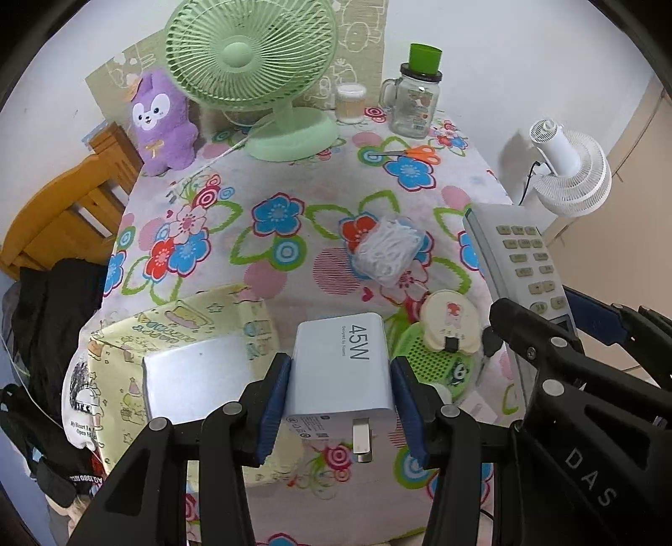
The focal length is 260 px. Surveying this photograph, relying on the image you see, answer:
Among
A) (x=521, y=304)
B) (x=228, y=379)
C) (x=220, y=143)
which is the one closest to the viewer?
(x=521, y=304)

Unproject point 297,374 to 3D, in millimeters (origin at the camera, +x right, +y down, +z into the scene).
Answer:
(-18, 36, 109)

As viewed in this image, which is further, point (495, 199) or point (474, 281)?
point (495, 199)

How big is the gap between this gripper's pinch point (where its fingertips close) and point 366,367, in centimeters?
2.8

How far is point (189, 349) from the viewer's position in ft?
0.848

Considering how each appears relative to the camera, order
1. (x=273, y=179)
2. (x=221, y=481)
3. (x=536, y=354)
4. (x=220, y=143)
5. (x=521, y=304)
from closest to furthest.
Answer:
(x=221, y=481)
(x=536, y=354)
(x=521, y=304)
(x=273, y=179)
(x=220, y=143)

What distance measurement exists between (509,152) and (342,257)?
751 millimetres

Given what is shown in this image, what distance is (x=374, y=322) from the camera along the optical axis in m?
0.125

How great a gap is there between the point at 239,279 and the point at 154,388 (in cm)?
17.8

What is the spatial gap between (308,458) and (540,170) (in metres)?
0.812

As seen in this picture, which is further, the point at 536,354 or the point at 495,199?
the point at 495,199

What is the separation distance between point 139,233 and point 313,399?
43.2 centimetres

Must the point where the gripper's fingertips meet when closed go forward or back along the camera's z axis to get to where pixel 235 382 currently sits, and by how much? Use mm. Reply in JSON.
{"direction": "forward", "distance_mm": 118}

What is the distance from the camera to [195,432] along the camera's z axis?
67 millimetres

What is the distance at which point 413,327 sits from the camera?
269mm

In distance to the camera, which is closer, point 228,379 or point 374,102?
point 228,379

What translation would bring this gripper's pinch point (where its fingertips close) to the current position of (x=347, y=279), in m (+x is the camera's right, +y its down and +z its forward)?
(0.011, -0.051, 0.168)

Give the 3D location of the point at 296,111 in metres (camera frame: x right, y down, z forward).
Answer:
(-0.083, -0.361, 0.413)

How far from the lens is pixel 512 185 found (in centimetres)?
76.5

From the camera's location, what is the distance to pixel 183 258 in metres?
0.314

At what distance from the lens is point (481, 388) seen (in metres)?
0.248

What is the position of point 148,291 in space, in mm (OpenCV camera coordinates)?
(-270, -3, 295)

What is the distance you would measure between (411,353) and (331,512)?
0.198 metres

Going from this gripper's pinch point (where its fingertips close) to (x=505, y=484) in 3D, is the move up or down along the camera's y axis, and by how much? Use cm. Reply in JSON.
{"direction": "down", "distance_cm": 2.3}

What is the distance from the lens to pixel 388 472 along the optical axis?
0.218 meters

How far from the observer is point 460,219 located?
0.335 m

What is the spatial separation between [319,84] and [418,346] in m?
0.513
